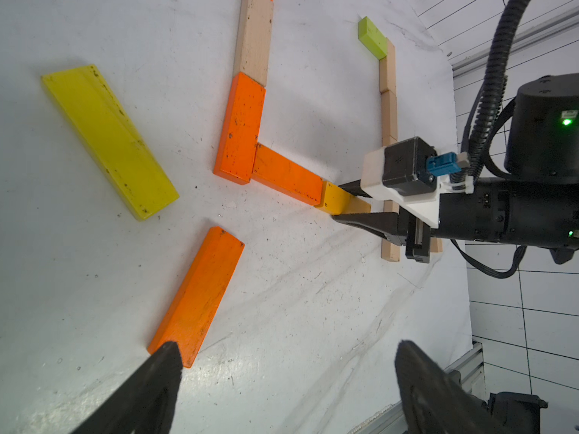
Prompt: In 3D, how far are the fingertips from the yellow block seen at column 78, row 87?
Response: 6.6 inches.

Prompt: Left or right: where is the slanted orange bar seen at column 195, row 305 relative to the jaws?
Response: Left.

Prompt: how far forward along the tool axis is the slanted orange bar seen at column 195, row 305 relative to the finger tips
Response: 2.6 inches.

